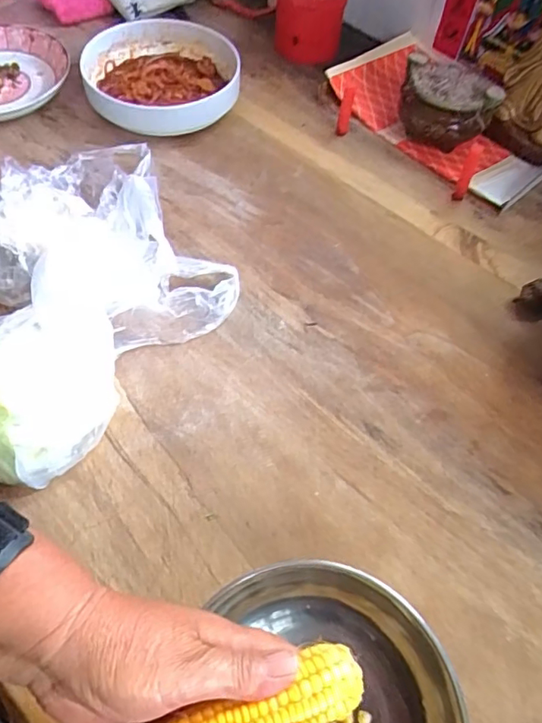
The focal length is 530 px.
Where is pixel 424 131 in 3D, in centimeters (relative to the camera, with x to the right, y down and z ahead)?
(19.6, -29.4, 68.1)

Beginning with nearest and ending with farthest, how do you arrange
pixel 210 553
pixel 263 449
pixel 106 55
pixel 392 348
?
1. pixel 210 553
2. pixel 263 449
3. pixel 392 348
4. pixel 106 55

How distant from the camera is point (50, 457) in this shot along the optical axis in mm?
446

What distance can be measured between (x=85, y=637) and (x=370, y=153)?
64.3 cm

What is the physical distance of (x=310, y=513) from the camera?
0.453 m

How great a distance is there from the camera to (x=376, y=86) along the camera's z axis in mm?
772

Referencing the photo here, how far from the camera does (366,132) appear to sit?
2.370 feet

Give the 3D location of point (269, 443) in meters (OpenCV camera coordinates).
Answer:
(-0.002, 0.075, 0.483)

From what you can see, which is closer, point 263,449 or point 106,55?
point 263,449

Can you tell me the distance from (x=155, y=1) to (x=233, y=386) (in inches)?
27.02

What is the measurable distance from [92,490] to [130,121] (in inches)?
18.29

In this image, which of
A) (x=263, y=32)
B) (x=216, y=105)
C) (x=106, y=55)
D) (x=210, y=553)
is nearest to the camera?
(x=210, y=553)

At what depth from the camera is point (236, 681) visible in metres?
0.267

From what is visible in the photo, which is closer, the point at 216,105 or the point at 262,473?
the point at 262,473

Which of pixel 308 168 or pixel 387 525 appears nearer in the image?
pixel 387 525

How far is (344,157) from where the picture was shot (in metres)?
0.698

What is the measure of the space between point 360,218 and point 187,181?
214mm

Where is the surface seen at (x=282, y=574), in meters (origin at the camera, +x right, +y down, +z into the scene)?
(0.008, 0.144, 0.362)

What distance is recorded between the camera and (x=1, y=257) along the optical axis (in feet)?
1.715

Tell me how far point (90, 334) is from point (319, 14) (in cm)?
60.4

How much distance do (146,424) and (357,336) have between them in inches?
8.94

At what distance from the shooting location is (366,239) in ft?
2.017

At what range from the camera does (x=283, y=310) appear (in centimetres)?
55.7
